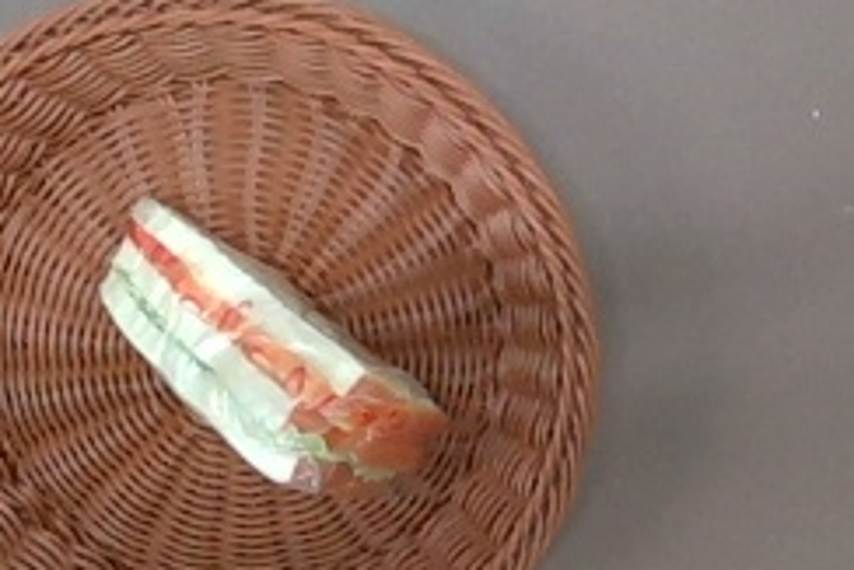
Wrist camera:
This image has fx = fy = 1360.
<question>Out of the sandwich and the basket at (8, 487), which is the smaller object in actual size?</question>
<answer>the sandwich</answer>
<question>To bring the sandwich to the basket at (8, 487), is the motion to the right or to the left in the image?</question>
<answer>left</answer>
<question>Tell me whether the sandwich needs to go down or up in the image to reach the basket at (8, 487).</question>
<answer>down</answer>
